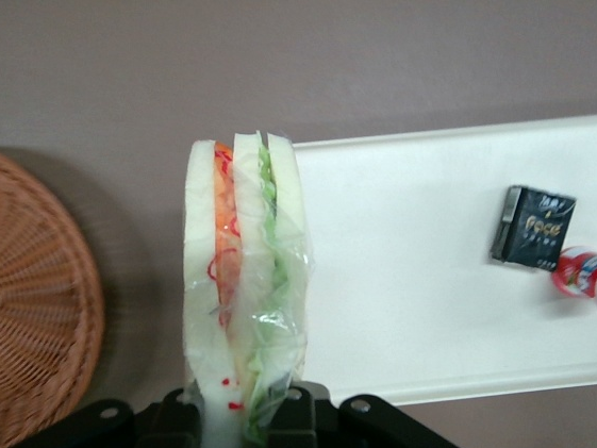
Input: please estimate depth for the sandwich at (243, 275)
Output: 15.1cm.
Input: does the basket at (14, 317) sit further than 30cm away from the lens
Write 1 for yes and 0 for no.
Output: 1
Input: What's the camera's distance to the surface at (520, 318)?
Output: 41.2cm.
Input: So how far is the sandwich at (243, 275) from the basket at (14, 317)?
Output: 35.4cm.
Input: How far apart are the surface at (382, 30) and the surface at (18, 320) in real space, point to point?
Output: 44.0cm.
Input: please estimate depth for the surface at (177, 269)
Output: 40.4cm.
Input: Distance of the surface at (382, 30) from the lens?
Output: 38.4cm.
